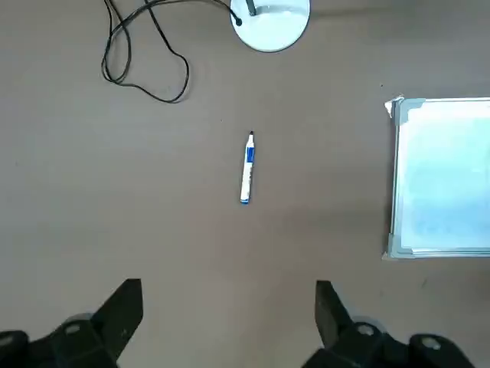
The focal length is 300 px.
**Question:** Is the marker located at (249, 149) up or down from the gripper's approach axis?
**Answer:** up

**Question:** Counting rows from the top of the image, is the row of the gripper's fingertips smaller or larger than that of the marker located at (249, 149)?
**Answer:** larger

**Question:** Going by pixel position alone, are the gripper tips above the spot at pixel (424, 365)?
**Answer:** yes

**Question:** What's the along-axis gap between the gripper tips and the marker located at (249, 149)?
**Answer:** 41.1 cm

